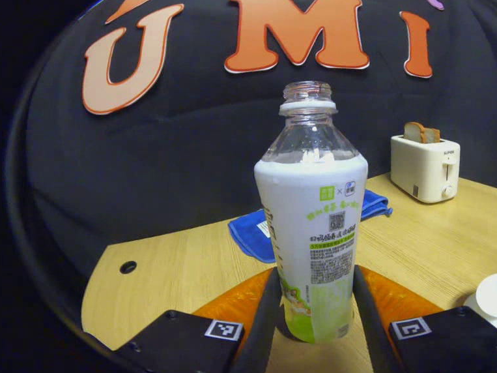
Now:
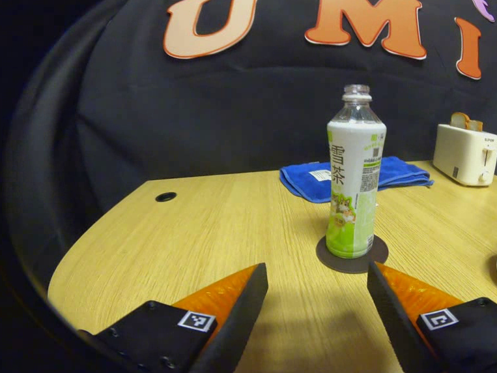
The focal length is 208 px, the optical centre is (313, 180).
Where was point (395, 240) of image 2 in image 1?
hidden
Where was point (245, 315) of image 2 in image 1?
on the gripper
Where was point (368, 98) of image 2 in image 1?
moved
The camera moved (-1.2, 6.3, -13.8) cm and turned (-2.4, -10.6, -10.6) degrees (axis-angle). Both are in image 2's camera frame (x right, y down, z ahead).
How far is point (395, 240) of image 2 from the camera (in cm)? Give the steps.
Match in image 1: hidden, so can't triangulate
Depth ≈ 29.0 cm
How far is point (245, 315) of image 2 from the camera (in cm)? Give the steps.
Match in image 1: it moves with the camera, so can't triangulate
Depth ≈ 8.9 cm
